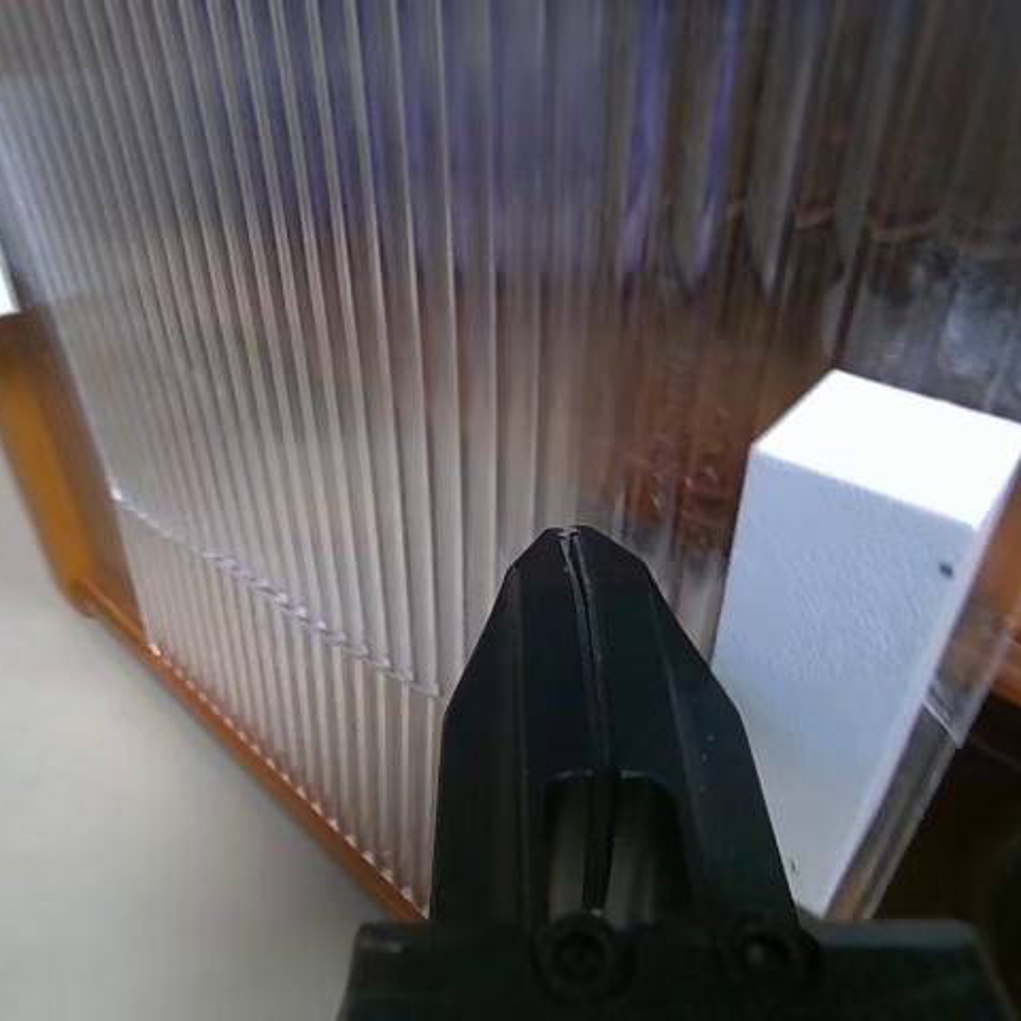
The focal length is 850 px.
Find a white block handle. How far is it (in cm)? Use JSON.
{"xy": [864, 617], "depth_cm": 7.9}
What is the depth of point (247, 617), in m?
0.210
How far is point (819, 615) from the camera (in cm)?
7.9
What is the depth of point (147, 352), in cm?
17.7
